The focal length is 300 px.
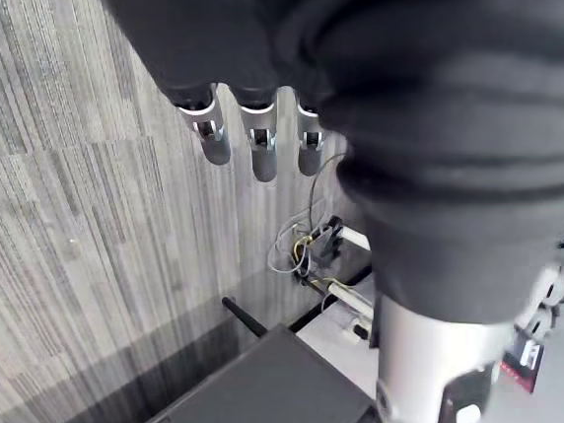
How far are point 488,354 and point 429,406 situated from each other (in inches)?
0.77

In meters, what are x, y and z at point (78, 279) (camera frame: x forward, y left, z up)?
(0.729, 0.475, -0.160)

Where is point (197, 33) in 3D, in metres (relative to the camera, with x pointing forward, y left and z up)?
(0.065, 0.018, 0.038)

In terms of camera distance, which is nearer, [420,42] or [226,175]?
[420,42]

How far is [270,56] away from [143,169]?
29.42 inches

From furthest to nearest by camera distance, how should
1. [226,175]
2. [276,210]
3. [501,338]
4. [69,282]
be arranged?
[276,210] → [226,175] → [69,282] → [501,338]

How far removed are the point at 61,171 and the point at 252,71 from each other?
706 mm

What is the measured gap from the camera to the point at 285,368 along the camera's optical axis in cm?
79.7

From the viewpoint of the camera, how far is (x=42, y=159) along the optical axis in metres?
0.599

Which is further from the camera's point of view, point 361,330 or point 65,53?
point 361,330

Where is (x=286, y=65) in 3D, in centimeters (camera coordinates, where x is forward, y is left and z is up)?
(6.5, -0.1, 3.2)

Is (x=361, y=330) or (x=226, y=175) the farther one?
(x=361, y=330)

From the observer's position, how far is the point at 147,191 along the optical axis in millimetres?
763

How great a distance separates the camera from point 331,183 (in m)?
1.293

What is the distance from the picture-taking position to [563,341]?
1.325m

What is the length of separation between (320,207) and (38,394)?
3.434ft

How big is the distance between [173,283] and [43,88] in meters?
0.571

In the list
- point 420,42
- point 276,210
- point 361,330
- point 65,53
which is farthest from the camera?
point 361,330

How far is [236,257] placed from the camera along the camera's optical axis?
3.454ft

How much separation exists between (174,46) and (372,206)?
58 millimetres

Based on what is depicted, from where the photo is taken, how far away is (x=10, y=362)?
693 mm

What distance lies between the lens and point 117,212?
2.402ft

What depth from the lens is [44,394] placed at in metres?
0.775
